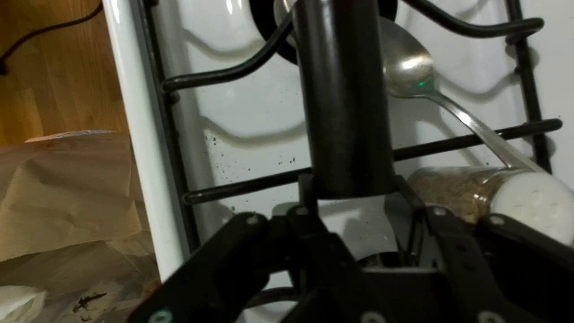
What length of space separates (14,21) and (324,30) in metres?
1.344

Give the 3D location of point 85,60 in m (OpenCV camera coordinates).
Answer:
(-0.666, -0.334, 1.074)

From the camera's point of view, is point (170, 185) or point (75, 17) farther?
point (75, 17)

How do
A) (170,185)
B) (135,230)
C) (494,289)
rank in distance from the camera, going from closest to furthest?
1. (494,289)
2. (170,185)
3. (135,230)

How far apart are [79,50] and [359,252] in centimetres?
119.9

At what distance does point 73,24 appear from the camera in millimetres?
1071

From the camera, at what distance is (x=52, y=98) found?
1.070m

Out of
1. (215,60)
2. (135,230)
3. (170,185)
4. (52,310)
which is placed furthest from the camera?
(52,310)

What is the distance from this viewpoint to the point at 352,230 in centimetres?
22.5

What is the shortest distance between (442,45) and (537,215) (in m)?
0.136

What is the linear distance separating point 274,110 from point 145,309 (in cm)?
15.8

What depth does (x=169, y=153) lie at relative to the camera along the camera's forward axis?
0.190 metres

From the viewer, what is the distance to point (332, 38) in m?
0.139

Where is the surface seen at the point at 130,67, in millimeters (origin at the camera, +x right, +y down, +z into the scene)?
(-92, -55, 190)

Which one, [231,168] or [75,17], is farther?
[75,17]

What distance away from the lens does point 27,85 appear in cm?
106.5

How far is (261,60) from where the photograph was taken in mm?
167

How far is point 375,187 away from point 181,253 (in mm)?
118

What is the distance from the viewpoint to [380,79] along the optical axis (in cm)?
14.6

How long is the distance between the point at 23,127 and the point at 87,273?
1.000 m

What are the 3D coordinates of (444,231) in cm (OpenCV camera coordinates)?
(5.0, 2.2, 10.7)

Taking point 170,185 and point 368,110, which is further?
point 170,185

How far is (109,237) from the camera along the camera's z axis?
27.7cm
